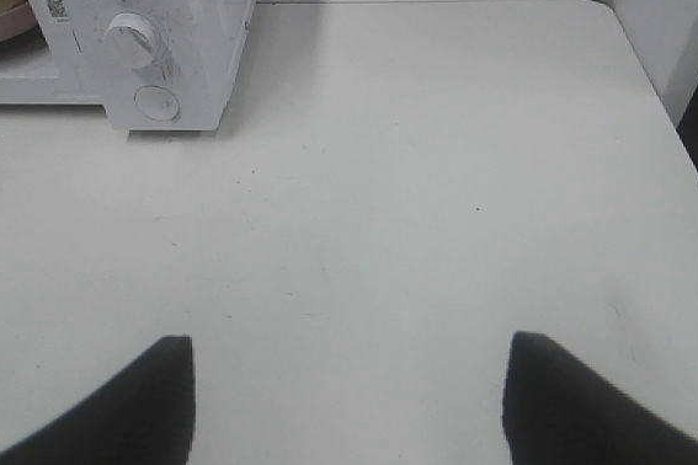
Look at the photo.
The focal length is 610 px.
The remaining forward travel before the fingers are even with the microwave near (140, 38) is 14.5 inches.
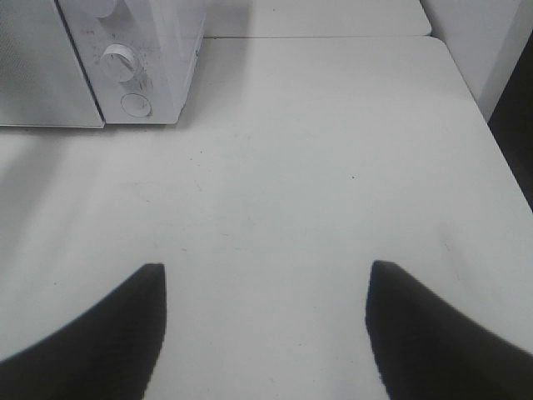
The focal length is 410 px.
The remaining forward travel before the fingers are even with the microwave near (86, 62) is 15.5 inches.
